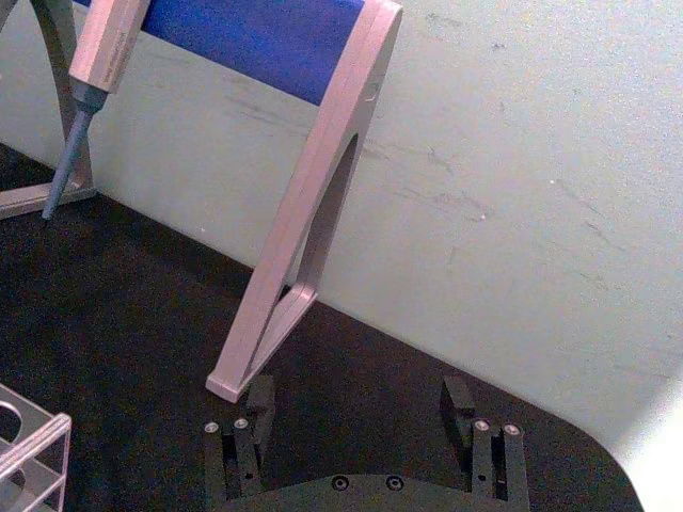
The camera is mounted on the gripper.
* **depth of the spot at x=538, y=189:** 0.366 m
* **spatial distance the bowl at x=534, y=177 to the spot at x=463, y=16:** no bowl visible
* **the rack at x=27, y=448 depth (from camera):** 0.148 m
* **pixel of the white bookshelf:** can't see any white bookshelf
